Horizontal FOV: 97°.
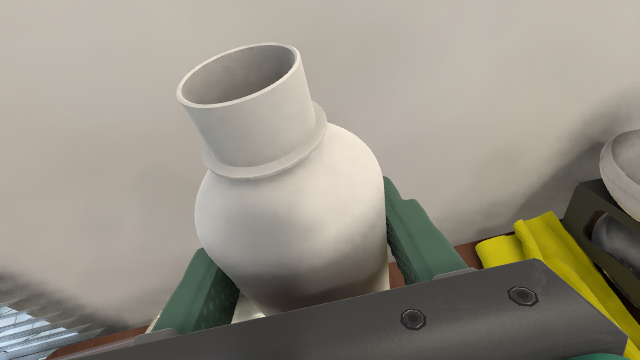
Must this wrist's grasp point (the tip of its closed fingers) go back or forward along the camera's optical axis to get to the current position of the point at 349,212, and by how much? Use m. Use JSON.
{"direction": "back", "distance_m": 0.073}

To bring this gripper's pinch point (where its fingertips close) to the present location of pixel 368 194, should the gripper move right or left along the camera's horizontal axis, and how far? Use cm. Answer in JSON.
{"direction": "right", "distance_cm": 2.0}

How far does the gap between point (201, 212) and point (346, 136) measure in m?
0.051

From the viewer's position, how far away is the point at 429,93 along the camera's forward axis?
9.53 inches

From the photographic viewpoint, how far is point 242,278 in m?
0.082

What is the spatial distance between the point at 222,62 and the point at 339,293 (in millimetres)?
78

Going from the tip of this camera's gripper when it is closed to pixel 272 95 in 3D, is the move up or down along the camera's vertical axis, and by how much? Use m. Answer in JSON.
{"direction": "up", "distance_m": 0.034}

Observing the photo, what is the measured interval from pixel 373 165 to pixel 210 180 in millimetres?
50

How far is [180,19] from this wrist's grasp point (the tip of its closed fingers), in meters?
0.142

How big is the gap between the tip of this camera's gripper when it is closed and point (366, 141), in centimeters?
13.6

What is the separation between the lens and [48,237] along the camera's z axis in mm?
287

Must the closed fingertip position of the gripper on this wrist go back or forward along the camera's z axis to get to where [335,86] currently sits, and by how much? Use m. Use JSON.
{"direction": "forward", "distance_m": 0.072}

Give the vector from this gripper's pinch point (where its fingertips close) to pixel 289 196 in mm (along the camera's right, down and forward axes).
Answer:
(-2, -12, -77)

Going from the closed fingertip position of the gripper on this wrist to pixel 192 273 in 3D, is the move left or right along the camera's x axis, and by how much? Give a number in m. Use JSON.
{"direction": "left", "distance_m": 0.042}

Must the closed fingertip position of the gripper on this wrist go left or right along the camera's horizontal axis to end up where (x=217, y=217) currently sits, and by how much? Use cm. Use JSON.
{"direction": "left", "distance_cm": 2.3}

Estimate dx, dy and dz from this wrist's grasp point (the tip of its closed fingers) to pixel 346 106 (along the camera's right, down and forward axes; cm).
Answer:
(2.8, -7.7, 8.6)

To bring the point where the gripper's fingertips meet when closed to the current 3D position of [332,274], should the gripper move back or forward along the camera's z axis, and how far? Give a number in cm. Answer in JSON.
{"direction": "back", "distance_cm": 6.9}

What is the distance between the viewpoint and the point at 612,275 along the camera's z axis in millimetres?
279

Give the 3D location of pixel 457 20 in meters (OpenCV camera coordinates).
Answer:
(0.098, -0.114, 0.204)

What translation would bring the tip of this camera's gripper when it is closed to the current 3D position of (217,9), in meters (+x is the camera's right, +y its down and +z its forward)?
(-0.057, -0.121, 0.024)
